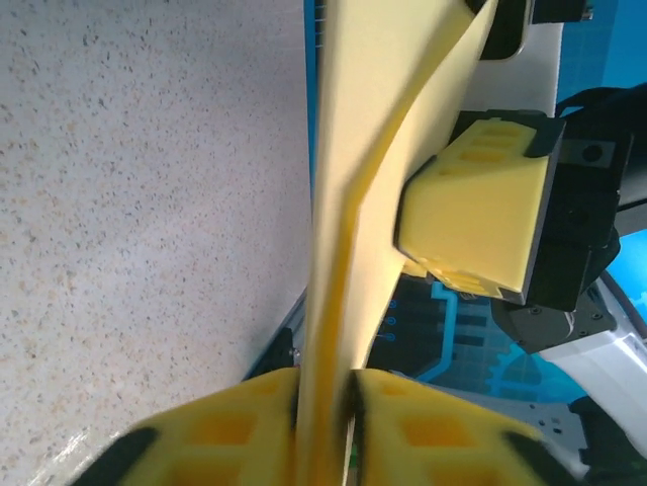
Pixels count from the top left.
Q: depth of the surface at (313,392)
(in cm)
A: ~7.1 centimetres
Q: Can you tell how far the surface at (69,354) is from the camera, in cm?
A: ~21.7 centimetres
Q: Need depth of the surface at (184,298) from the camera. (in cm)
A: ~31.9 centimetres
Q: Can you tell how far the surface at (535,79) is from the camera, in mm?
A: ~140 millimetres
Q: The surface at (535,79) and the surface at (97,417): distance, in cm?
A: ~29.0 centimetres
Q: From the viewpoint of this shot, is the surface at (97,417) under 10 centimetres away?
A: No
